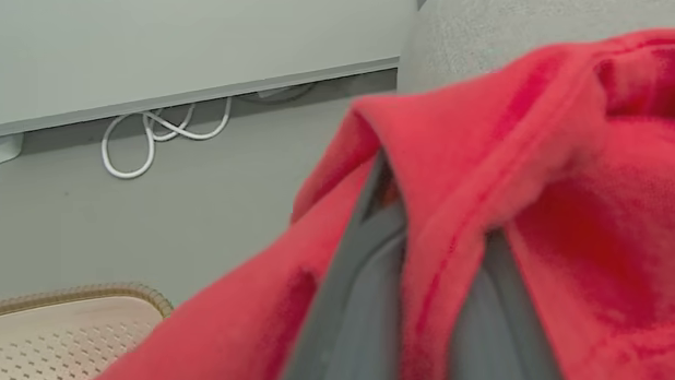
(1) Pixel [44, 301] and pixel [258, 181]: which is further from the camera?
Solution: pixel [258, 181]
(2) Now determine: pixel [77, 356] or pixel [357, 69], which is farther from the camera?
Solution: pixel [357, 69]
(3) What's the distance to pixel [77, 180] from the camera position, in m? Round it. Just the number.
Solution: 0.86
(4) Checking: how far is pixel [77, 356] from pixel [139, 88], in m? Round it. Just the number.
Solution: 0.39
(5) Need depth of pixel [85, 179] from the camera. (Unit: m) Round it. Just the number.
Solution: 0.86
(6) How distant is pixel [258, 181] from pixel [44, 301], in m? Round it. Just the number.
Solution: 0.33
